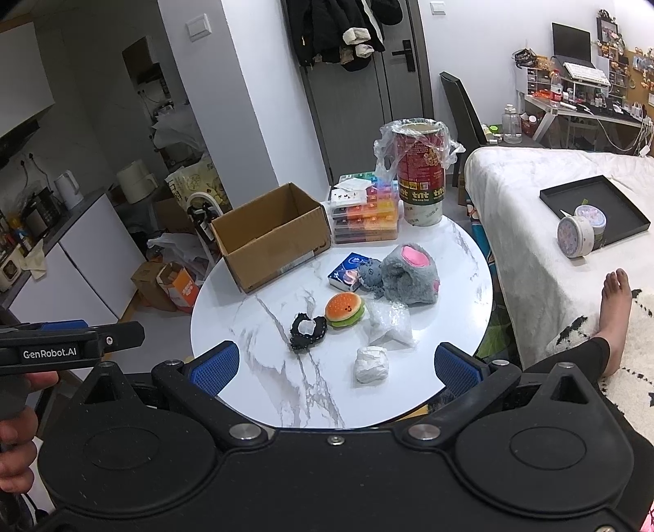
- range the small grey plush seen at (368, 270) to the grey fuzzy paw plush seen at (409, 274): 85 millimetres.
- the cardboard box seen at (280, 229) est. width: 202 millimetres.
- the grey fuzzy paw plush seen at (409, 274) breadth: 87 millimetres.
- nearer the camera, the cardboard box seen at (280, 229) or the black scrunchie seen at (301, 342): The black scrunchie.
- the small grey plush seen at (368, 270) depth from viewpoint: 509 millimetres.
